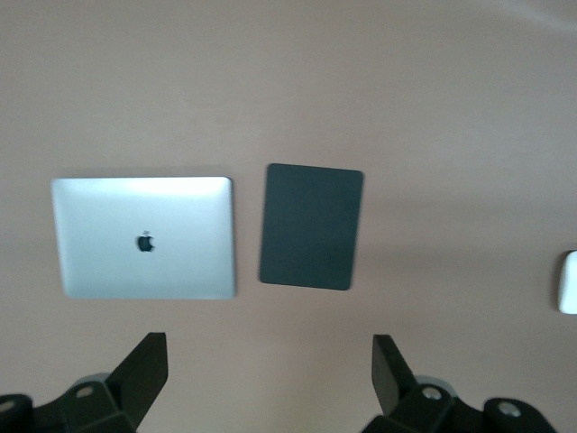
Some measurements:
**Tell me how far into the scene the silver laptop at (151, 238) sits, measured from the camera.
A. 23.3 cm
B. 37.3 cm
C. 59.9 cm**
C.

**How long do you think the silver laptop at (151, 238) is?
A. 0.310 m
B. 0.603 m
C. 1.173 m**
A.

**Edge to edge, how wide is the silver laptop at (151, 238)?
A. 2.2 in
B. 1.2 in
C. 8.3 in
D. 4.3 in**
C.

